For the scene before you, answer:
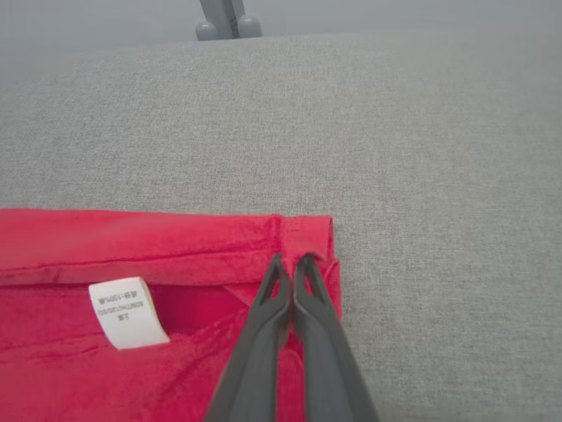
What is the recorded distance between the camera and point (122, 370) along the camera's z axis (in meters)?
0.12

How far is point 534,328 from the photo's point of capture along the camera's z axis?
0.12 m

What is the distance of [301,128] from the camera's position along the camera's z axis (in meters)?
0.19

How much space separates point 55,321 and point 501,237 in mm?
227

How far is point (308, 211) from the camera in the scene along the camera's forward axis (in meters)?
0.16

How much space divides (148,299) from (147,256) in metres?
0.02

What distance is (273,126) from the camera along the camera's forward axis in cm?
19.7

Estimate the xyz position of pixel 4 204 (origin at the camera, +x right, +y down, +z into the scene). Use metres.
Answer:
(-0.184, -0.005, 0.191)

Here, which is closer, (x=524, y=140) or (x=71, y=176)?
(x=524, y=140)

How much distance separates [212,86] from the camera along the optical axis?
0.754 feet

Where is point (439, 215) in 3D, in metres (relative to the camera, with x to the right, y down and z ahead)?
(0.084, 0.003, 0.151)

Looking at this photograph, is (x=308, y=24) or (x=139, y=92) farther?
(x=308, y=24)

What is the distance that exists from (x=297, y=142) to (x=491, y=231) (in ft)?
0.39

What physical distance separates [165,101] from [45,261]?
0.14 metres

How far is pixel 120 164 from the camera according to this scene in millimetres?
194

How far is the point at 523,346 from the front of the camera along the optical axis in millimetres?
117

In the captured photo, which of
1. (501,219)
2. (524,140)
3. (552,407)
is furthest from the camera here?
(524,140)
